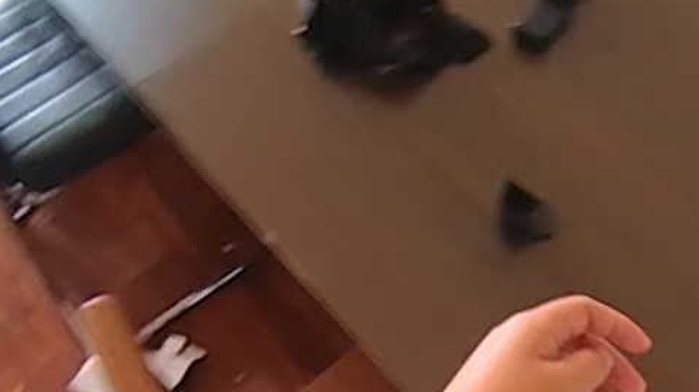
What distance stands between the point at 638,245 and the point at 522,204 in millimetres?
121

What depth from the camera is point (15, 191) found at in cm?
118.5

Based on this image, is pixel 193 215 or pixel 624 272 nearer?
pixel 624 272

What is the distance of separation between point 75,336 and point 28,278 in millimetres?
162

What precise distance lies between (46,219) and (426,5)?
3.224ft

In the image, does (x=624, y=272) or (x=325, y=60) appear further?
(x=325, y=60)

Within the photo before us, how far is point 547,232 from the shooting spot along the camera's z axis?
0.721 meters

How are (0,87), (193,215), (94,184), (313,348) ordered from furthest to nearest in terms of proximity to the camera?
(193,215)
(94,184)
(313,348)
(0,87)

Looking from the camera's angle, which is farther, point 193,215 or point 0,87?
point 193,215

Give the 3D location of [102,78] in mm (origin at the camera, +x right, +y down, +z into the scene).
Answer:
(-345, -165, 1223)

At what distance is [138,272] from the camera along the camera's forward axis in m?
1.800

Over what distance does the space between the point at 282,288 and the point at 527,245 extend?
75.2 cm

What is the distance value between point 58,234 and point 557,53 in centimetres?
110.9

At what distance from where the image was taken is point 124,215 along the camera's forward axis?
5.499 ft

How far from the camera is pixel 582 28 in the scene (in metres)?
0.838

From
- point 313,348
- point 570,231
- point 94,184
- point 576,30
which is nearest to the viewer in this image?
point 570,231

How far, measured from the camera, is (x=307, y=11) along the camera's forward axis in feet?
2.792

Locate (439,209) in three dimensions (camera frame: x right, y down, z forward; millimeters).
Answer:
(78, 11, 708)

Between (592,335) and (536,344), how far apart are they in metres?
0.047

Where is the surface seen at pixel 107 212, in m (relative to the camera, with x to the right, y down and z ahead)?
(-0.456, 0.032, 1.646)

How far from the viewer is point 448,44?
841 mm

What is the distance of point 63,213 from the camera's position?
1.584m

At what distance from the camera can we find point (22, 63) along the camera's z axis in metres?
1.277
